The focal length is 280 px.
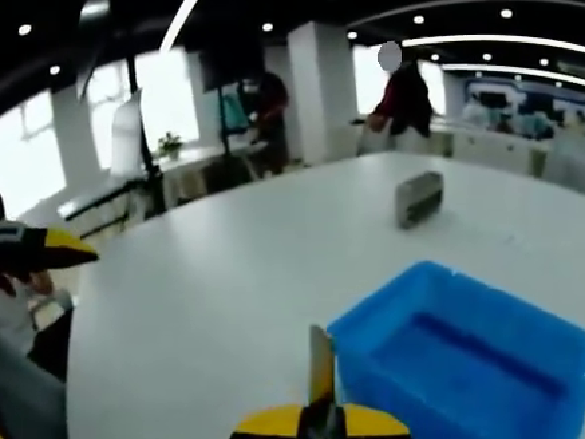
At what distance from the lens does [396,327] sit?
0.715ft

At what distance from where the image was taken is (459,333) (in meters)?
0.198

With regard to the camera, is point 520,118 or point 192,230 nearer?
point 192,230

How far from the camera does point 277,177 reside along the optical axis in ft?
2.901

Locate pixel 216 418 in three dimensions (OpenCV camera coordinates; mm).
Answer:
(-61, 143, 166)

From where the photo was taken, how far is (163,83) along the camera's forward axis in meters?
3.761

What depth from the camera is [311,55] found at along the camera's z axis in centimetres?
356.2

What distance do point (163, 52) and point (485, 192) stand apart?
4.717 meters

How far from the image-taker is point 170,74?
3769mm

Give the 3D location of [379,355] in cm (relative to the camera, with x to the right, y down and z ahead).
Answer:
(6.9, 10.8, 20.1)

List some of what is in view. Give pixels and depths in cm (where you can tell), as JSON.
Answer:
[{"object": "container", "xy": [477, 372], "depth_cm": 16.1}, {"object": "tweezers", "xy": [321, 372]}]

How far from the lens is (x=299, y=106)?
417.8cm

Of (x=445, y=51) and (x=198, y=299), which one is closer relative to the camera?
(x=198, y=299)

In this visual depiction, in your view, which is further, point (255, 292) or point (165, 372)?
point (255, 292)

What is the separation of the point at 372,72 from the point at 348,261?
5.344m

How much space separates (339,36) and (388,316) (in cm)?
438.4

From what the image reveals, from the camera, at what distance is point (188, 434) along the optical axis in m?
0.153

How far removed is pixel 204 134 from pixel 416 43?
399.4 centimetres
